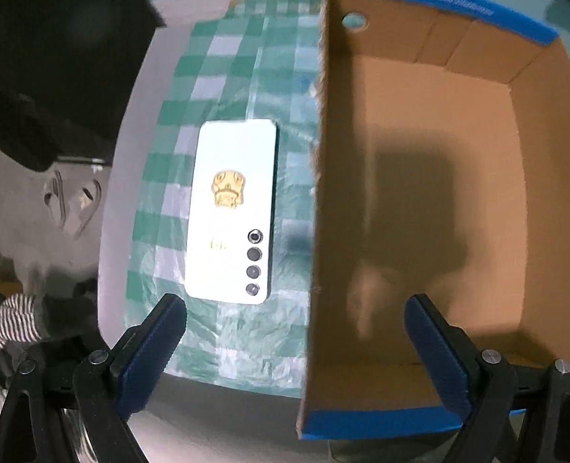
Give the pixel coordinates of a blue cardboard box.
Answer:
(544, 189)

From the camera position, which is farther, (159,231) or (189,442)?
(189,442)

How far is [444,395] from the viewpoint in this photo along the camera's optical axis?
0.234 ft

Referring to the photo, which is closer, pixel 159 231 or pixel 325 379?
pixel 325 379

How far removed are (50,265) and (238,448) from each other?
1222 mm

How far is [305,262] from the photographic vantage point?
0.244 m

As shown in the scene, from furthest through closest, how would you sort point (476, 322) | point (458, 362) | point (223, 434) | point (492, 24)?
point (223, 434) > point (476, 322) > point (492, 24) > point (458, 362)

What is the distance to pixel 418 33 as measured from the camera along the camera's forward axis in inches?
7.77

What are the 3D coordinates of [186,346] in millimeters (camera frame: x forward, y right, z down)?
(249, -93, 110)

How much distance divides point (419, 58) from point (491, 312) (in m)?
0.267

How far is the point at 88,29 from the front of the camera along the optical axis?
0.445 metres

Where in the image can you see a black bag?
[28, 39]

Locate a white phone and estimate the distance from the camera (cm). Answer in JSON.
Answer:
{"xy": [232, 203], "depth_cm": 24.9}

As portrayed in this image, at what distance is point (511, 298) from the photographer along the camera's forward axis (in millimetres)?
218

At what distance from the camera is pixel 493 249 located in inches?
8.84

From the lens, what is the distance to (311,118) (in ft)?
0.824

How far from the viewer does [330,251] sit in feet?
0.789

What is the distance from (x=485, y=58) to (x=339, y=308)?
0.287m

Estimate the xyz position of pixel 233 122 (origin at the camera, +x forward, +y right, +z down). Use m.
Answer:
(0.256, -0.049, -0.103)

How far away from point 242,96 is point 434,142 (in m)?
0.192
